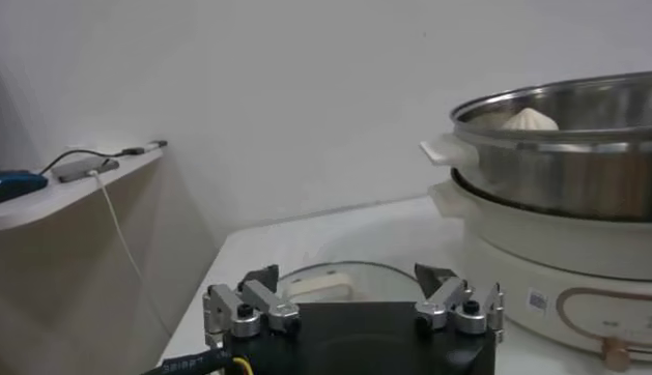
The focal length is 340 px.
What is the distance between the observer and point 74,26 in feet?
2.12

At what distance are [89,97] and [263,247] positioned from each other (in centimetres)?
46.6

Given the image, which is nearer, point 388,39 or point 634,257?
point 634,257

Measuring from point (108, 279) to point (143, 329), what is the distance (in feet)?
0.53

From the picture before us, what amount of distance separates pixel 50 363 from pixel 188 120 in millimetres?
775

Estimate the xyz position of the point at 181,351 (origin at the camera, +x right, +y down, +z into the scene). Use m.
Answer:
(-0.180, 0.205, 0.423)

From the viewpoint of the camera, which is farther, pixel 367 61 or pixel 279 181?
pixel 279 181

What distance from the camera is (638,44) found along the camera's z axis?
636mm

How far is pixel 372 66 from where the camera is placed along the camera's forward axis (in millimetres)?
662

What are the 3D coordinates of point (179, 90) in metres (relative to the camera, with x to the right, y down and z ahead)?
(-0.292, -0.193, 0.682)

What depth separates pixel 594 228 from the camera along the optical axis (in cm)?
26.7

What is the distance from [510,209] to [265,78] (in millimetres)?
519

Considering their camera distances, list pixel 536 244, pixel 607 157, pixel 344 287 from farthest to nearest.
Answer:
pixel 344 287
pixel 536 244
pixel 607 157

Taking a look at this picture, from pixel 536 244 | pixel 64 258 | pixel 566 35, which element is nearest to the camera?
pixel 536 244

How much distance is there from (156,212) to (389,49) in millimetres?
608

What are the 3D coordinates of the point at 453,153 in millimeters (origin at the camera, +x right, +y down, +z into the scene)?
(129, -34, 344)

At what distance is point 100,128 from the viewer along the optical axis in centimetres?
70.8

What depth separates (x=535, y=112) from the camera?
0.44 meters

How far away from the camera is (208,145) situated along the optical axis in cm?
71.6

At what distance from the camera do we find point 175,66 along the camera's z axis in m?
0.67

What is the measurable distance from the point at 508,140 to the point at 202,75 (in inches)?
22.84

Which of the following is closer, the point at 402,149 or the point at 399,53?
the point at 399,53

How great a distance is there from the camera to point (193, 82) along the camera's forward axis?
676 mm
